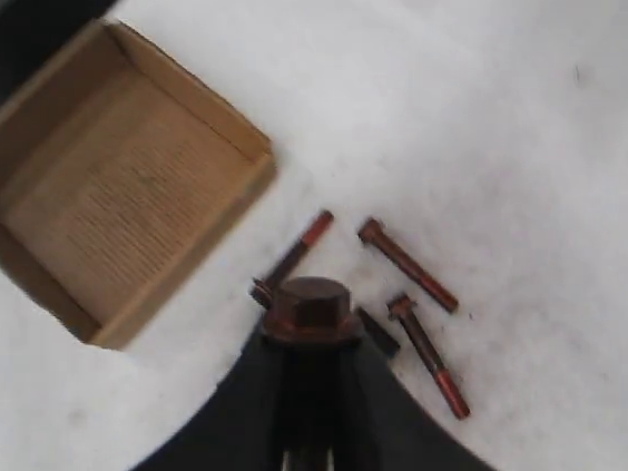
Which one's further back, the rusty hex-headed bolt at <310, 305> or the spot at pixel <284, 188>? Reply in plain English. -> In this photo, of the rusty hex-headed bolt at <310, 305> and the spot at pixel <284, 188>, the more distant one is the spot at pixel <284, 188>.
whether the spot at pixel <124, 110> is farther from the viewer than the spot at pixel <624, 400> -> yes
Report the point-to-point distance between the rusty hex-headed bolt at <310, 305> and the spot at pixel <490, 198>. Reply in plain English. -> The estimated distance from the spot at pixel <490, 198> to the rusty hex-headed bolt at <310, 305> is 33.2 centimeters.
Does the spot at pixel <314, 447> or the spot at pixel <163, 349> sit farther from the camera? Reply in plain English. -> Between the spot at pixel <163, 349> and the spot at pixel <314, 447>, the one that lies farther from the camera is the spot at pixel <163, 349>.
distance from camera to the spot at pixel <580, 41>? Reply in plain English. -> Measured from the camera, the spot at pixel <580, 41> is 44.0 centimeters away.
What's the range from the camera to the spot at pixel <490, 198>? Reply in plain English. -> The spot at pixel <490, 198> appears at a camera distance of 40.4 centimeters.
